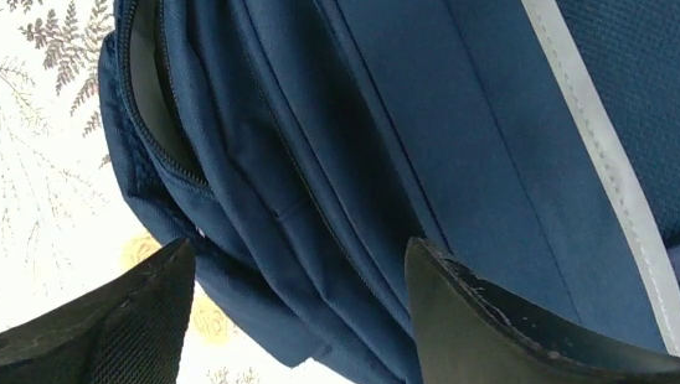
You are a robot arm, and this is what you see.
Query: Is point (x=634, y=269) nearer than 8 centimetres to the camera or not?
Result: no
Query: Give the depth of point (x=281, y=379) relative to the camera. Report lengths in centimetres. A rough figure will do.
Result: about 26 centimetres
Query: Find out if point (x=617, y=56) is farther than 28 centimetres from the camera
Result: no
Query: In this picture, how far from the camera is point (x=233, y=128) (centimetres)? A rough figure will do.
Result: about 17 centimetres
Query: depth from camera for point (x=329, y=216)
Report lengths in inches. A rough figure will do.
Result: about 7 inches
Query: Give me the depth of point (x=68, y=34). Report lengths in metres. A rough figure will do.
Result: about 0.26 metres
